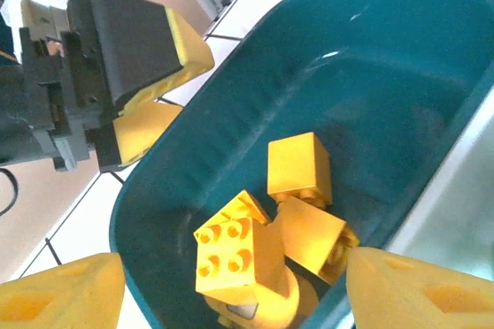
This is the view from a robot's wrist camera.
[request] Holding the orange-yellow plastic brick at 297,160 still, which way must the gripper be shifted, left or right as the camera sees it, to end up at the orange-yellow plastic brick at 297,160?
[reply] Right
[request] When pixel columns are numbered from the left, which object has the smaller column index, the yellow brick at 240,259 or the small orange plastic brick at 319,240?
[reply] The yellow brick
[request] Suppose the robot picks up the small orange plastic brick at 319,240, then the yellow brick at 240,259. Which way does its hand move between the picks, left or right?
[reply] Left
